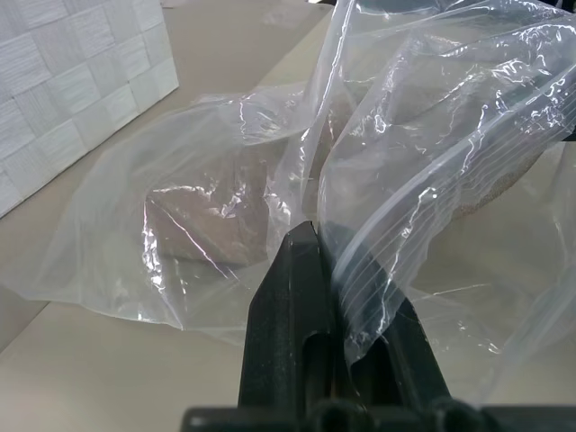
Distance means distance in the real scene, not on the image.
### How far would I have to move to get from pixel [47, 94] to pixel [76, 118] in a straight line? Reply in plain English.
Approximately 2.0 cm.

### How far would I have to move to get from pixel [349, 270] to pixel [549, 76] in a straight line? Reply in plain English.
Approximately 7.4 cm.

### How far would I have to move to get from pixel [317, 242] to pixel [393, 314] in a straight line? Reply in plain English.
Approximately 2.3 cm.

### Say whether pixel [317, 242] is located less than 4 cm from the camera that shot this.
no

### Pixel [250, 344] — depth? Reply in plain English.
Looks like 6.1 cm.

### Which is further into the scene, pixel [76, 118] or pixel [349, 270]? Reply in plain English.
Pixel [76, 118].

